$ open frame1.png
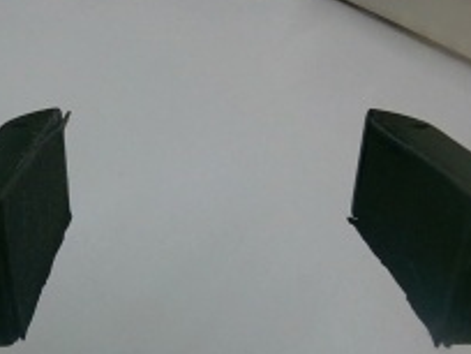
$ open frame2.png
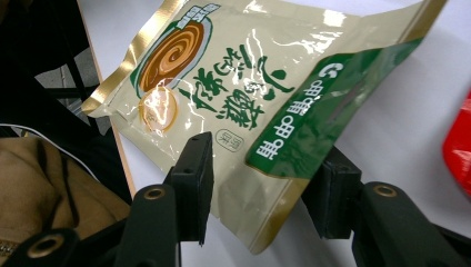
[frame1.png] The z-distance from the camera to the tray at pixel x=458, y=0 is 39.9 cm.
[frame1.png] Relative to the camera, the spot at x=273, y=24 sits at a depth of 41.1 cm.
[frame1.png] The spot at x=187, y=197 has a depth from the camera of 26.1 cm.
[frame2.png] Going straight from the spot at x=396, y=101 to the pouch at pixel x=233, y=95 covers 8.1 cm.
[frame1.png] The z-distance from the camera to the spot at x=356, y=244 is 26.3 cm.
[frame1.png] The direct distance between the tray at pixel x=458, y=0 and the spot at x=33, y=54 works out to 31.8 cm.
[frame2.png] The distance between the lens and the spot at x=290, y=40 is 14.7 cm.
